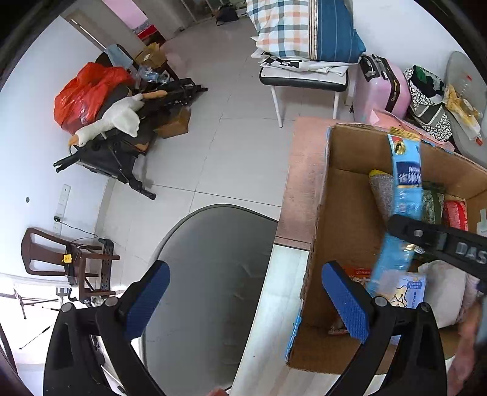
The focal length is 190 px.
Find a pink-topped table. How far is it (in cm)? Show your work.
Location: (304, 171)
Edges: (286, 177), (323, 186)
Span in pixels = √((323 - 286)² + (186 - 177)²) = 38 px
Physical span ≈ 5.8 cm
Depth = focal length · physical span / span in pixels = 190 · 5.8 / 38 = 29.0 cm
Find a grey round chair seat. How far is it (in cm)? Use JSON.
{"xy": [209, 274], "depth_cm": 22.9}
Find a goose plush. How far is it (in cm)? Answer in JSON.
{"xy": [116, 118], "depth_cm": 85.4}
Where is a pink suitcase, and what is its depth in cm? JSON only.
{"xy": [380, 88], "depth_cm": 50.9}
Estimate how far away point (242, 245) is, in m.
0.281
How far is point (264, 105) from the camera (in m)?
1.195
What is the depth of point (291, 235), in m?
0.260
